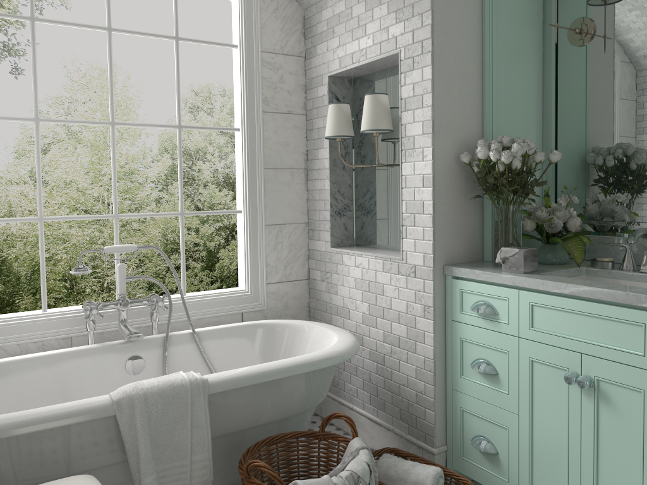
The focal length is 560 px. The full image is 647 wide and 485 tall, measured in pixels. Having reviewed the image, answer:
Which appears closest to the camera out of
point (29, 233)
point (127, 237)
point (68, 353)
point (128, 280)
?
point (68, 353)

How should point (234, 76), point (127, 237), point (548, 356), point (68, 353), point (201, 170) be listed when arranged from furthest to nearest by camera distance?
point (201, 170) → point (127, 237) → point (234, 76) → point (68, 353) → point (548, 356)

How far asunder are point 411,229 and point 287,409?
42.8 inches

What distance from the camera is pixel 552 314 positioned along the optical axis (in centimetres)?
233

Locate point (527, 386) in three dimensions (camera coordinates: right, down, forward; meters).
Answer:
(0.89, 0.73, 2.44)

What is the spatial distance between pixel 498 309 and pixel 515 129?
102 centimetres

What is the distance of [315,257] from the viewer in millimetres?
3747

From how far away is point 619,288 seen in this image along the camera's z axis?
2.11m

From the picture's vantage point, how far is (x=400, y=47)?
9.65 ft

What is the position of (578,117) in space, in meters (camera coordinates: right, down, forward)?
(1.35, -0.54, 2.96)

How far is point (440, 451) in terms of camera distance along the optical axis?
9.35 ft

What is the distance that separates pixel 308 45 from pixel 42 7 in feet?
17.9

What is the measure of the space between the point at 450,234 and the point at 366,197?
81 centimetres

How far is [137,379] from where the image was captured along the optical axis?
9.58 feet

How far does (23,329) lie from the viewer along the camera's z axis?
2.91 meters

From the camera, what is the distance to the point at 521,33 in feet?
9.89

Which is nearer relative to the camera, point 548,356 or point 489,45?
point 548,356

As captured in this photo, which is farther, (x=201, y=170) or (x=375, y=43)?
(x=201, y=170)

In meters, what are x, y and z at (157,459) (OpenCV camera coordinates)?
(-0.64, 0.92, 2.15)

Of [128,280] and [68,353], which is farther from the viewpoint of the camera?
[128,280]

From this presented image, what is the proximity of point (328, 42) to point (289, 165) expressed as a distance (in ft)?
2.69

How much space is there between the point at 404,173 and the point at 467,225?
1.39 feet

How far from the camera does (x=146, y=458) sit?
206 centimetres
